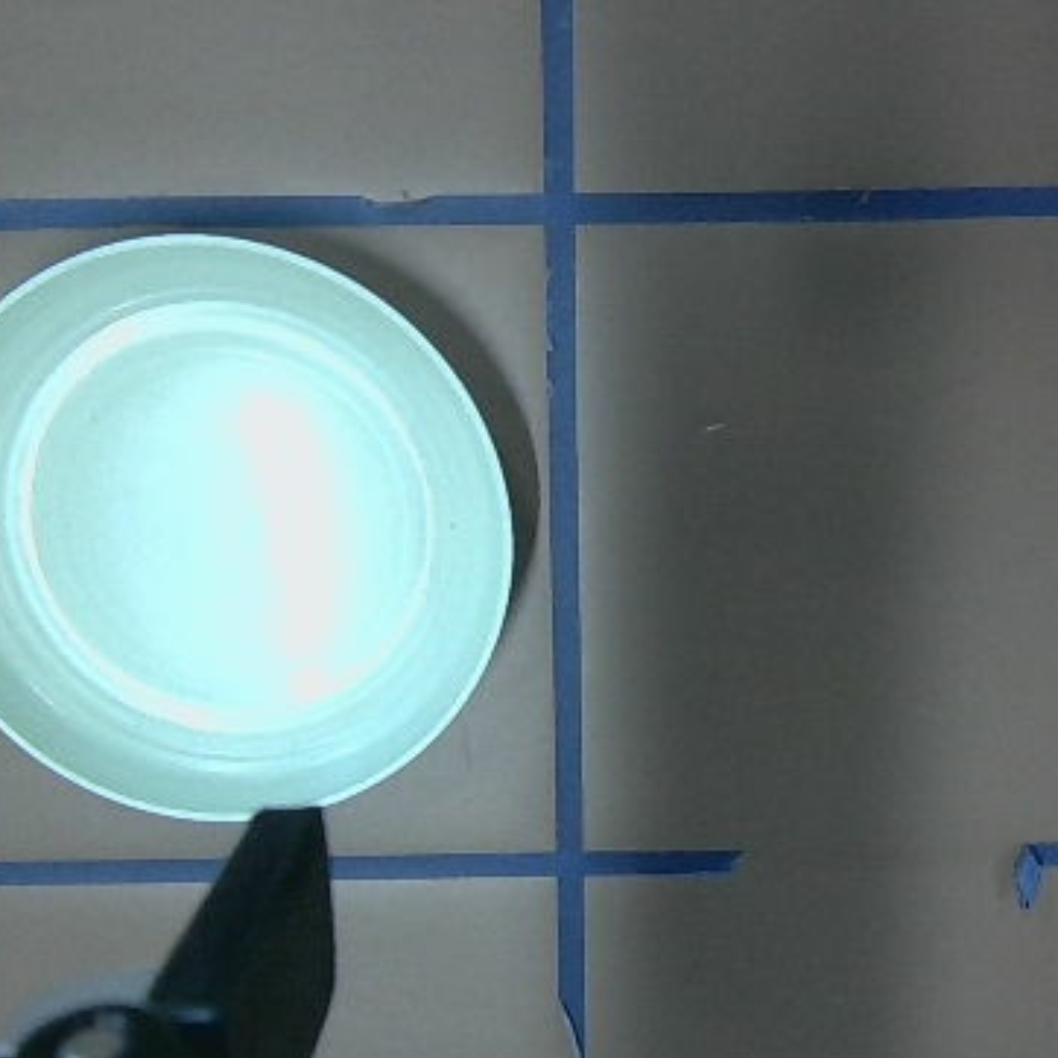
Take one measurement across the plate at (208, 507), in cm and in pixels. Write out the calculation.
True size: about 20.0 cm
Edge pixels: (207, 238), (207, 816)
Size in the image = 816 - 238 = 578 px
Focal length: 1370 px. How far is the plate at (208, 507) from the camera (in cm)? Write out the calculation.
Distance from the camera = focal length * true size / size in the image = 1370 * 20.0 / 578 = 47.4 cm
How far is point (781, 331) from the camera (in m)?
0.46
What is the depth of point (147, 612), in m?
0.47
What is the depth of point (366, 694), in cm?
48.1
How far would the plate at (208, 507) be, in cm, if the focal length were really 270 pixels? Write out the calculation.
Distance from the camera = focal length * true size / size in the image = 270 * 20.0 / 578 = 9.3 cm
